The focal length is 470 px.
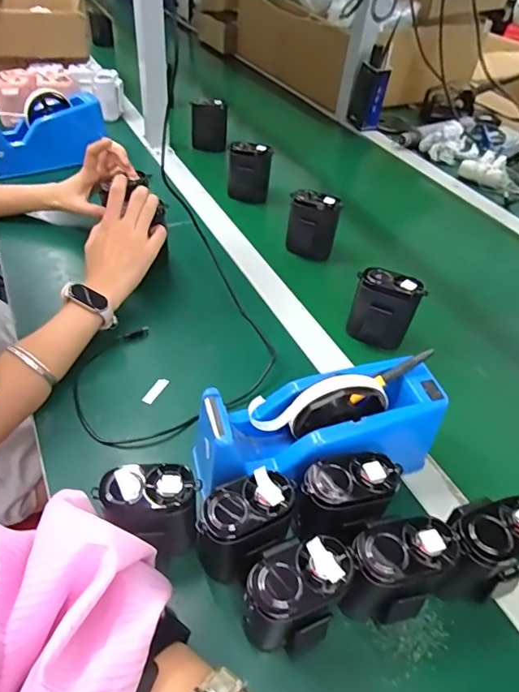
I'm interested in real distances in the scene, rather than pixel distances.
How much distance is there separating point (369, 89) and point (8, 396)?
96.7 centimetres

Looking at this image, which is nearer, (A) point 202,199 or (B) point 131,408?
(B) point 131,408

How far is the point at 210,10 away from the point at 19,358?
4.842 feet

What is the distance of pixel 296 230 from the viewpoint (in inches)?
26.42

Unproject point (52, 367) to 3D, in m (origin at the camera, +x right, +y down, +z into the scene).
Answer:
(-0.212, 0.023, 0.460)

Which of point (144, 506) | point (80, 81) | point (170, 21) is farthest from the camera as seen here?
point (170, 21)

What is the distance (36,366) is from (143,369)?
11.0 cm

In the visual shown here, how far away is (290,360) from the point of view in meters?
0.529

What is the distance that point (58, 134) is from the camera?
0.837 metres

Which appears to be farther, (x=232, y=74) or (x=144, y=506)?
(x=232, y=74)

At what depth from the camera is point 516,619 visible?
0.355 metres

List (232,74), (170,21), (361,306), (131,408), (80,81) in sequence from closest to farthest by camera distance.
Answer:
(131,408), (361,306), (80,81), (232,74), (170,21)

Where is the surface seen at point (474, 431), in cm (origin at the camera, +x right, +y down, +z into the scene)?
(23.2, 9.5, 52.3)

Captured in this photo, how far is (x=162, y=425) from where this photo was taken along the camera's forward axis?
0.453 meters

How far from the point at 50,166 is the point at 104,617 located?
2.709 ft

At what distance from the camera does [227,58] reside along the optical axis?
60.14 inches

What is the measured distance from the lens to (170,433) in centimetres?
44.8

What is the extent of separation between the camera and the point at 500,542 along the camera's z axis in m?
0.309

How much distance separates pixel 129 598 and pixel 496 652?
26.6 cm

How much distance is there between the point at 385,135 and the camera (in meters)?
1.032

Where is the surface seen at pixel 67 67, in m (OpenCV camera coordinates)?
(-0.427, -0.612, 1.039)

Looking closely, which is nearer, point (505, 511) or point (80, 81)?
point (505, 511)

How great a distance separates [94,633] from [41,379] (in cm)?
25.8
